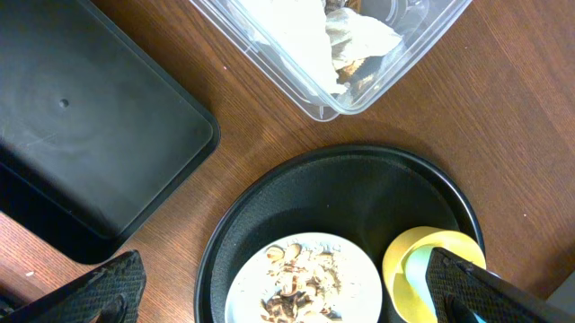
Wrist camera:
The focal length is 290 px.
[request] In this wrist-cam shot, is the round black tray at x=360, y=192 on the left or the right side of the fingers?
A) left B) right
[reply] B
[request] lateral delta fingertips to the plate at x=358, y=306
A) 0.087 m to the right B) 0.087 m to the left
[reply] A
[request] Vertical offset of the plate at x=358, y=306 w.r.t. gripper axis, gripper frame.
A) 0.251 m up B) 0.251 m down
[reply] B
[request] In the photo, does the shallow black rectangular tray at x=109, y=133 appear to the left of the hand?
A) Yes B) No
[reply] A
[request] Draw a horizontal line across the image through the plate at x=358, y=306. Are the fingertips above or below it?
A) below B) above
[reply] B
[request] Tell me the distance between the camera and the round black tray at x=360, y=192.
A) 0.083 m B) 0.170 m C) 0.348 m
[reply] C
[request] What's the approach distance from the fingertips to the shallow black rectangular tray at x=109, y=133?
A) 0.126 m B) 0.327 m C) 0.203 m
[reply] C
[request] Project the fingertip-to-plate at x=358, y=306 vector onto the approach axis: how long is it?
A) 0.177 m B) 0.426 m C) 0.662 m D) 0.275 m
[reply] A
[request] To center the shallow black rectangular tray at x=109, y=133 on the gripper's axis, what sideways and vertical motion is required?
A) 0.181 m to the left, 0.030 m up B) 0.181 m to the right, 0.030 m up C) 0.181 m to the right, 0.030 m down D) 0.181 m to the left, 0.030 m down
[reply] D
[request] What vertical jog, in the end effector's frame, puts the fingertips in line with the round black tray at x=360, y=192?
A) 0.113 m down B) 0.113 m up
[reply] A
